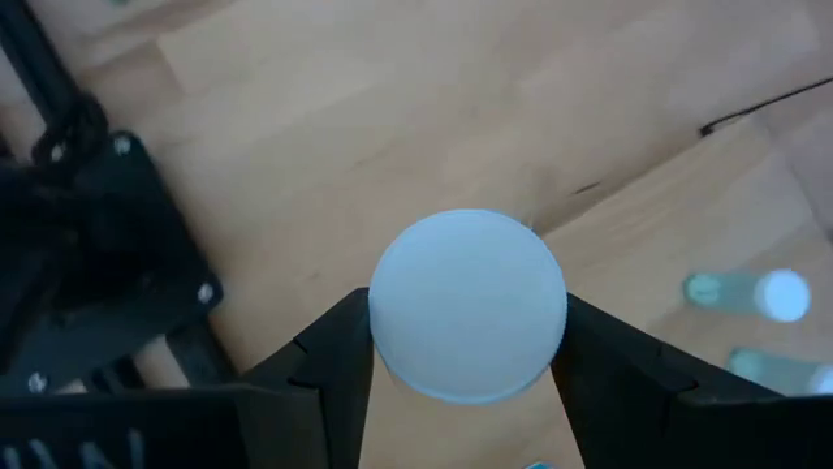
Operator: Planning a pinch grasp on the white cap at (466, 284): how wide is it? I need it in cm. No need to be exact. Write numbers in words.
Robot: four centimetres
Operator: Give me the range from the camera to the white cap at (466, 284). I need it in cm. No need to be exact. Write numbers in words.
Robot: nine centimetres
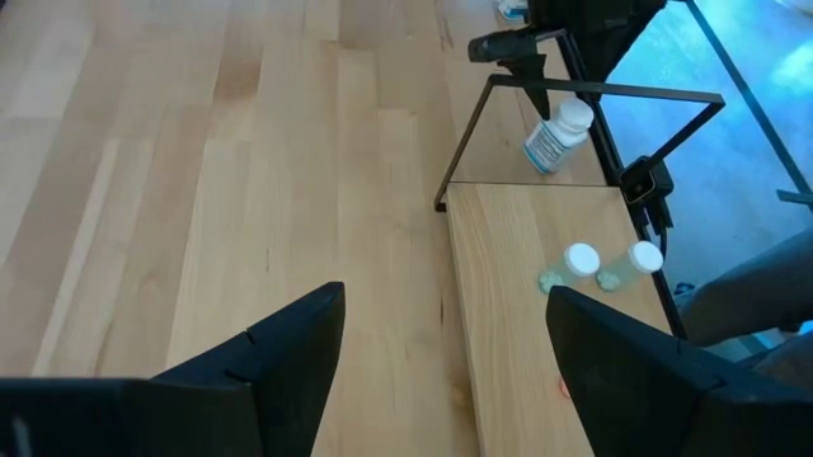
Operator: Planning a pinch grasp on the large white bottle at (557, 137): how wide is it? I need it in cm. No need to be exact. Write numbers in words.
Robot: five centimetres
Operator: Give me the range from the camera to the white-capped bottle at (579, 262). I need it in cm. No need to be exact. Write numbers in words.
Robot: thirty-two centimetres
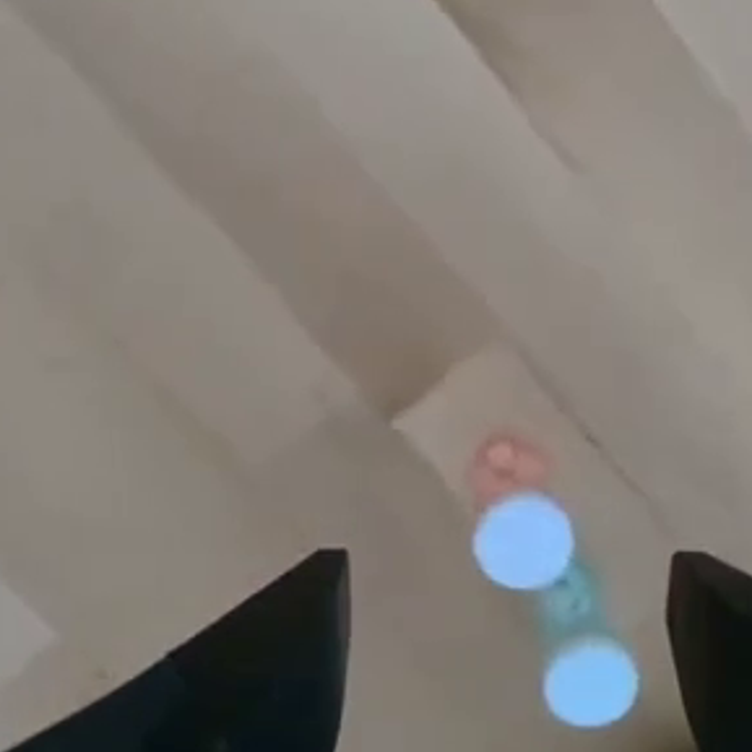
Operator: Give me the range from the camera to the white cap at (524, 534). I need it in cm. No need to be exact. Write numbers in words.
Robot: twenty-three centimetres
